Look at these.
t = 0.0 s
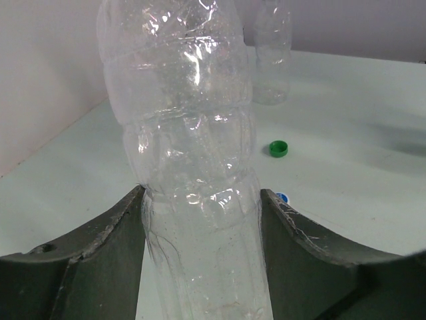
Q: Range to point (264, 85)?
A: Depth: 21.3 inches.
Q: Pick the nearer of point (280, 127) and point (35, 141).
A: Should be point (280, 127).
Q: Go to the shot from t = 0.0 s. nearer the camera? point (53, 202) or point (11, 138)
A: The closer one is point (53, 202).
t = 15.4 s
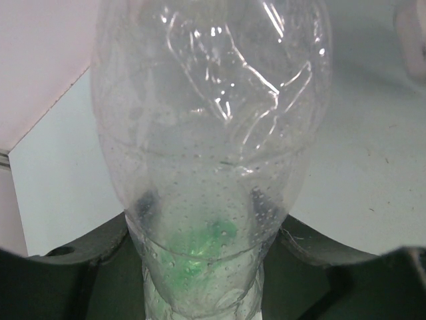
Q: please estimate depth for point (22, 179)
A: Approximately 22.4 inches.
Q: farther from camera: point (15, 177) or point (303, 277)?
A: Point (15, 177) is deeper.
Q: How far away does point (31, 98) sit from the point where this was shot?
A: It's 22.9 inches away.
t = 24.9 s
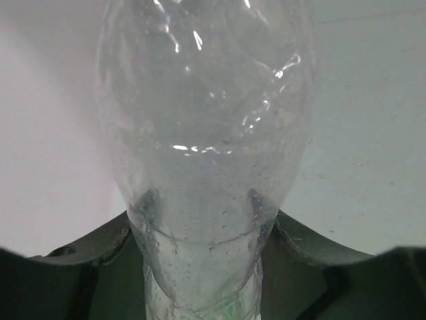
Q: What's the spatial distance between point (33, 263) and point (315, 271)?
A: It's about 1.9 inches.
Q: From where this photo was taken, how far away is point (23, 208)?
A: Approximately 23.5 inches.
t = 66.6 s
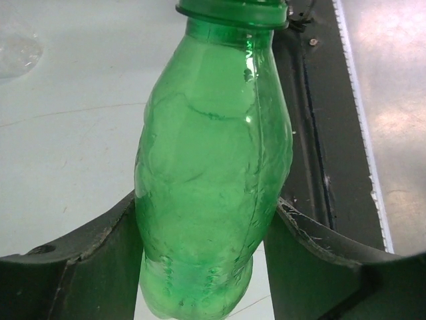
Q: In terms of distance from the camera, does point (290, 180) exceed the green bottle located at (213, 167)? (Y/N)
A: Y
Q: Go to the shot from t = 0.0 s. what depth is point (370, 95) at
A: About 21.0 inches from the camera.
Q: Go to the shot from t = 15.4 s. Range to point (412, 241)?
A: The depth is 10.3 inches.
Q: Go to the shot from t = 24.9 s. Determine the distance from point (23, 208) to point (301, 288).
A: Looks like 26.9 inches.
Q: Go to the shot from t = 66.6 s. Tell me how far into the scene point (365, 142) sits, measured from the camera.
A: The depth is 14.2 inches.
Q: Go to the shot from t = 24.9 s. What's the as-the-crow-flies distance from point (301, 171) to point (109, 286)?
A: It comes to 10.1 inches.
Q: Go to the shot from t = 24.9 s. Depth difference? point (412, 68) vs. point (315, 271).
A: Close to 6.7 inches.
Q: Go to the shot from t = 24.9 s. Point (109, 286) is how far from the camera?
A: That's 2.7 inches.
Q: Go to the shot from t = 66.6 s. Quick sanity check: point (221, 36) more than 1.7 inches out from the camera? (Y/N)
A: Y
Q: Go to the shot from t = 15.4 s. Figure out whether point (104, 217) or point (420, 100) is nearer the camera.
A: point (420, 100)
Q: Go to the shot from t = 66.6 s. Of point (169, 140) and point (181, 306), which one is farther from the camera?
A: Point (181, 306) is more distant.
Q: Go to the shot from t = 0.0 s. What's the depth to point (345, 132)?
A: 18.8 inches.
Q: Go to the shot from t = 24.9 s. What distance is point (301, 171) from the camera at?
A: I'd say 11.7 inches.
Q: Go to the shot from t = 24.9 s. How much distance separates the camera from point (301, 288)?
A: The camera is 2.5 inches from point (301, 288).
